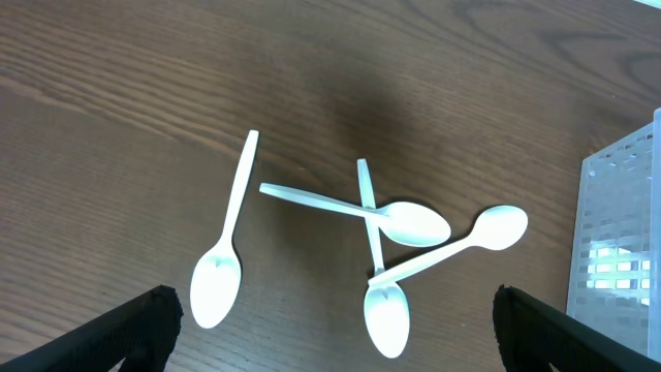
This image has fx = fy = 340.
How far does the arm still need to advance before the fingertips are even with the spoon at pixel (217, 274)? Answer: That'd be 136 mm.
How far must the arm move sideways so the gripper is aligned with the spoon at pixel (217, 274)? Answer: Probably 91 mm left.
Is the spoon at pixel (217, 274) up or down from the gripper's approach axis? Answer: Shift down.
